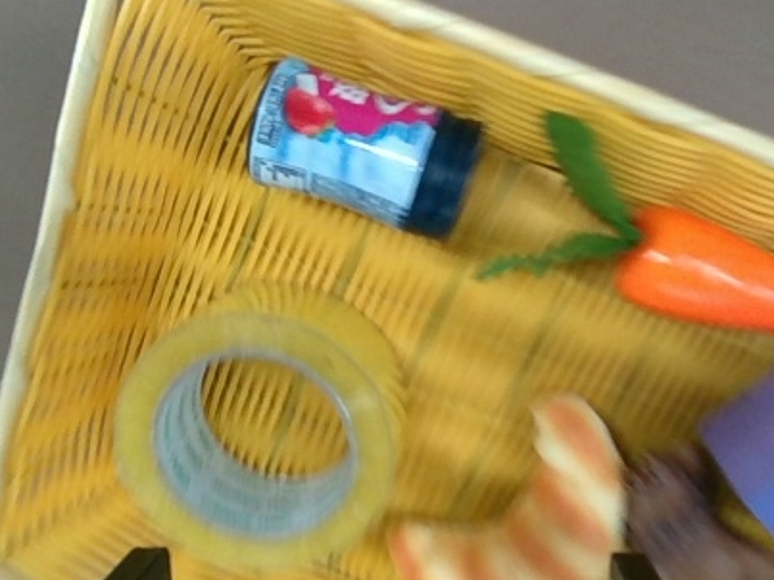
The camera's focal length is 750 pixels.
the tape width across	11cm
the tape at (235, 515)–the toy carrot at (692, 271) distance	21cm
the toy carrot camera depth	28cm
the tape depth from viewpoint	31cm
